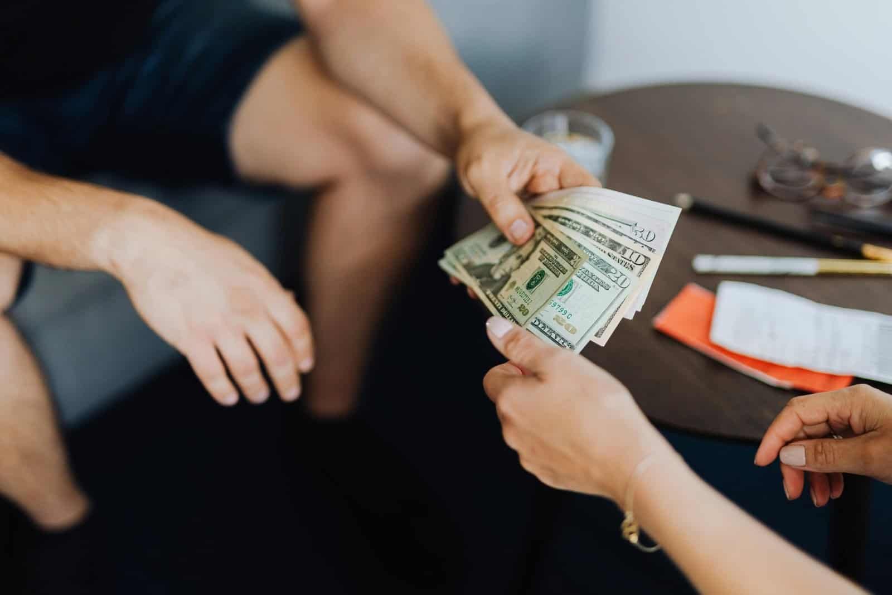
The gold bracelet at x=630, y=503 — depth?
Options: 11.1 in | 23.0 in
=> 23.0 in
